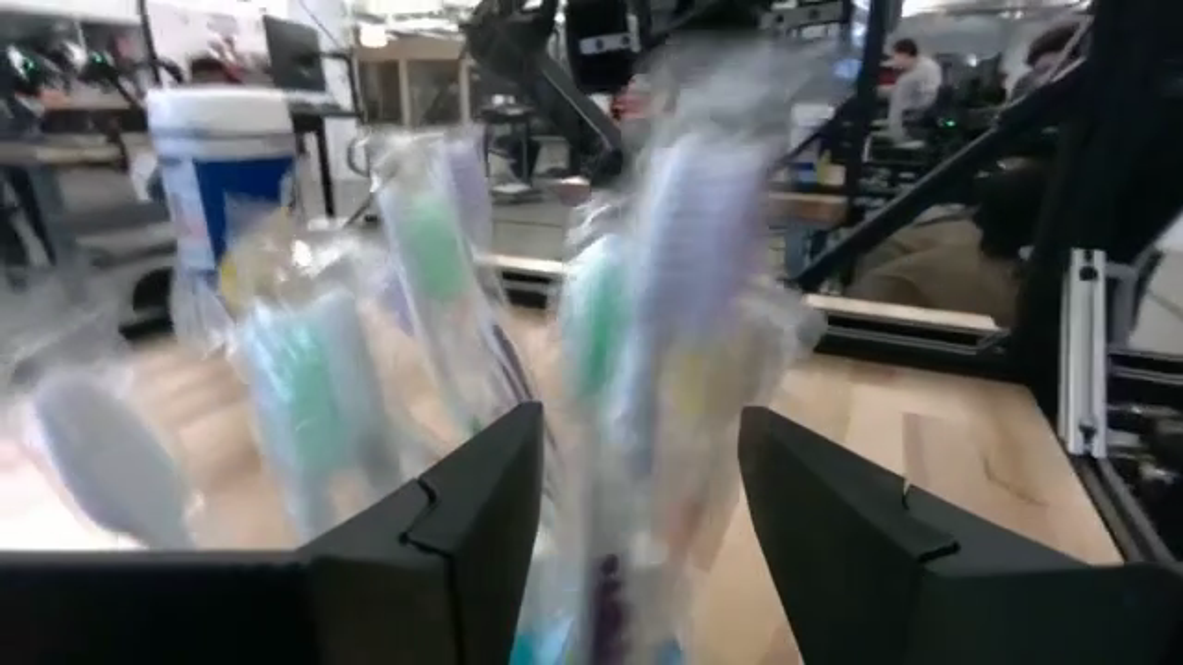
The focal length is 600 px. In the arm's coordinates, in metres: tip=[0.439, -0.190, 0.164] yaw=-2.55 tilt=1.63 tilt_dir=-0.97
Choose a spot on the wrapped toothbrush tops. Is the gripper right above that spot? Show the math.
Wrapped toothbrush tops: pixel (636, 425)
Where the gripper would land: (626, 583)
Gap right in the picture ≈ -0.002 m
Gap up in the picture ≈ 0.010 m
Picture right, in the arm's axes = (cos(yaw), sin(yaw)) = (cos(-2.55), sin(-2.55)) = (-0.830, -0.558)
Picture up, in the arm's axes = (-sin(yaw), cos(yaw)) = (0.558, -0.830)
Move = gap right × picture right + gap up × picture up = -0.002 × (-0.830, -0.558) + 0.010 × (0.558, -0.830) = (0.007, -0.007) m
Target = tip + move = (0.439, -0.190) + (0.007, -0.007) = (0.446, -0.197) m
Length of the move = √(0.007² + (-0.007)²) = 0.010 m
Lined up (within 0.02 m)? 0.010 < 0.02, so yes
